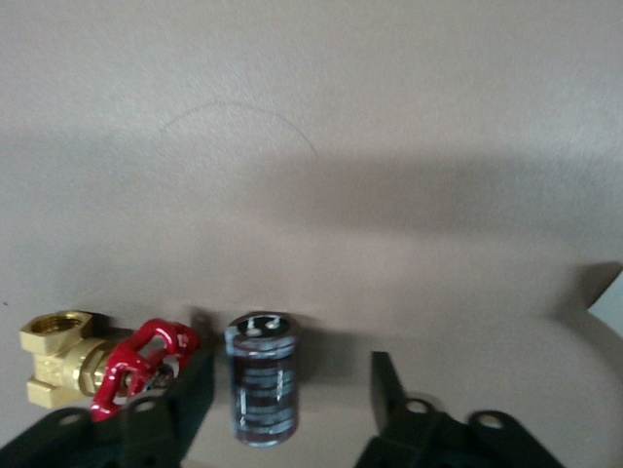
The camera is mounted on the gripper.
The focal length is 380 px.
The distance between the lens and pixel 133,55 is 149 mm.
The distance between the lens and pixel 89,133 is 157 mm.
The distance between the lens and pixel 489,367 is 165 mm.
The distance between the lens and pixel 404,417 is 108 mm.
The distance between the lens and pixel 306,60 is 144 mm.
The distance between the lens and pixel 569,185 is 146 mm.
